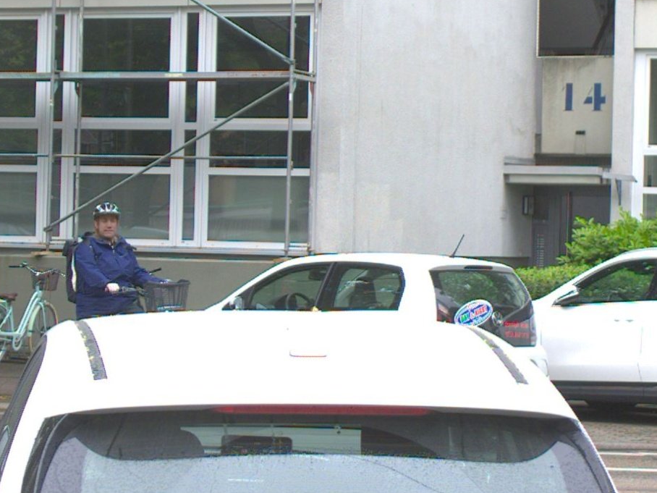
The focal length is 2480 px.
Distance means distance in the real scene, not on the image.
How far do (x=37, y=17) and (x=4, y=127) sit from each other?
145 cm

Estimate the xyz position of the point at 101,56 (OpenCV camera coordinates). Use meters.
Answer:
(-2.79, -2.32, 30.45)

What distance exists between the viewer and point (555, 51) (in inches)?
1429

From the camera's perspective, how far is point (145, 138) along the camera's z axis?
119 ft

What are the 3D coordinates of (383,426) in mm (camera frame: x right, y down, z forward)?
(115, 374, 5197)

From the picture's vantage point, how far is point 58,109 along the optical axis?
1331 inches

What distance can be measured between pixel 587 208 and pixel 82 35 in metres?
7.77

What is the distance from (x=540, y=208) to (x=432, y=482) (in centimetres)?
3104

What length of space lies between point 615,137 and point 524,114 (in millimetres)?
1785

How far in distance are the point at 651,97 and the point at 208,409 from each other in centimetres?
3034

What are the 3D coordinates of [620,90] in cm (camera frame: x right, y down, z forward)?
(422, -225, 3613)

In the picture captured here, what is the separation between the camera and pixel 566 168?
3484 centimetres

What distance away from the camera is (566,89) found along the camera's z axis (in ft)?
119

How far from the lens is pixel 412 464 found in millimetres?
5240

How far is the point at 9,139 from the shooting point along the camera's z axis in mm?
32331

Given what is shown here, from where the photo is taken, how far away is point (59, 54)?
1327 inches

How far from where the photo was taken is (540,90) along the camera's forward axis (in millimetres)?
35682
